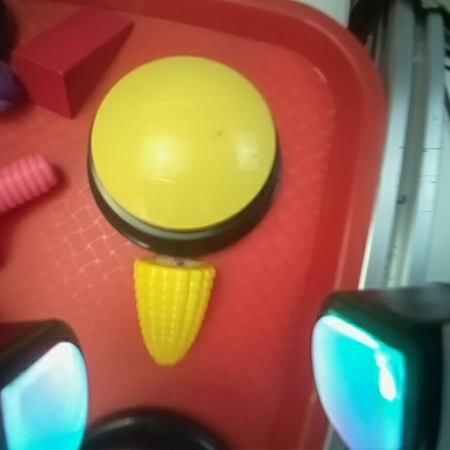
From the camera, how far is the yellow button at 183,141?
4.5 inches.
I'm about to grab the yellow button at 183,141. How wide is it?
2.7 inches.
